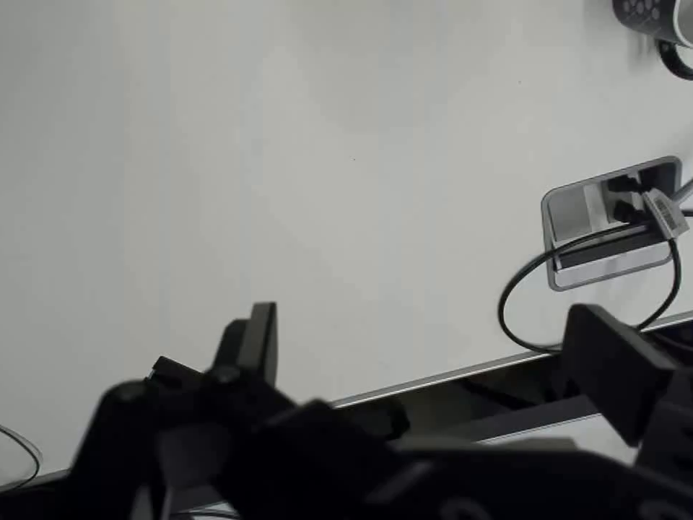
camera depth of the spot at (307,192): 62.3 cm.
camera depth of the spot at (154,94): 54.8 cm.
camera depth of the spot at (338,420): 9.4 cm.
